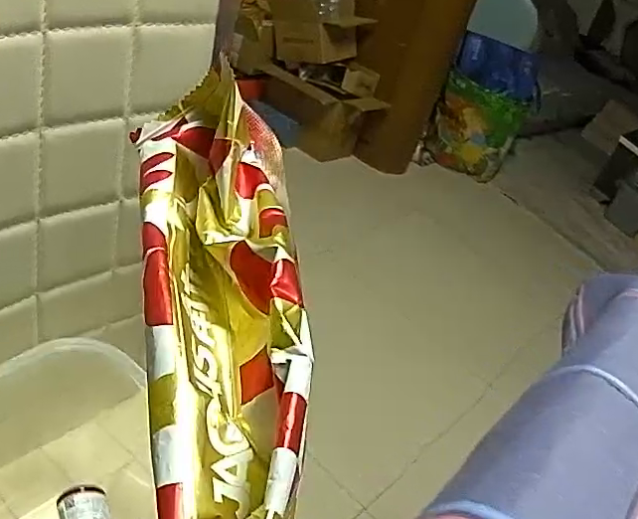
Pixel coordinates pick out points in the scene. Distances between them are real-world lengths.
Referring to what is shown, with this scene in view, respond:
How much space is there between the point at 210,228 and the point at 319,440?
3.726 feet

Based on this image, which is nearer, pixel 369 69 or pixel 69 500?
pixel 69 500

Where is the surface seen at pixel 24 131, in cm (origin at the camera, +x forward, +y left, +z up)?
(33.5, 17.1, 8.4)

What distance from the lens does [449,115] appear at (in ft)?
8.149

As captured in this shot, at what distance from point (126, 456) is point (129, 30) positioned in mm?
376

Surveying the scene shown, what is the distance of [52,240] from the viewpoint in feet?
1.282

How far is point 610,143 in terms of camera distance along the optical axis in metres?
3.984

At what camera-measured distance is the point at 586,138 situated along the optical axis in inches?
159.13

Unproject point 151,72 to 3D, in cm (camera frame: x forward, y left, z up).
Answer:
(38.1, 10.3, 12.7)

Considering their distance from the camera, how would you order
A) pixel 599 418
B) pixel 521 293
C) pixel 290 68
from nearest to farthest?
pixel 599 418 < pixel 521 293 < pixel 290 68

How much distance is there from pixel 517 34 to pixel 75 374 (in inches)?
99.36

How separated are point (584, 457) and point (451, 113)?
92.29 inches

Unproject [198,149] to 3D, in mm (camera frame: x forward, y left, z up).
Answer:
(165, 32, 31)

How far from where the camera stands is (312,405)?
50.68 inches

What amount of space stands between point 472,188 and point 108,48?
7.611 feet

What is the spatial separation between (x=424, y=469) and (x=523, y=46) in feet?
6.442

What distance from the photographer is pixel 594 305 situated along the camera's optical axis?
0.549 m

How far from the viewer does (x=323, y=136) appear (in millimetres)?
2189

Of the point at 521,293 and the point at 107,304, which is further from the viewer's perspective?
the point at 521,293

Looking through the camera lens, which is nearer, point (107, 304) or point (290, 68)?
point (107, 304)

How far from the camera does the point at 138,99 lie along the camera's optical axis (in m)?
0.385

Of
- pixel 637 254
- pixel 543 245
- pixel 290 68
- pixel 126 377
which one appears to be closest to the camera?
pixel 126 377

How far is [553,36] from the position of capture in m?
4.498
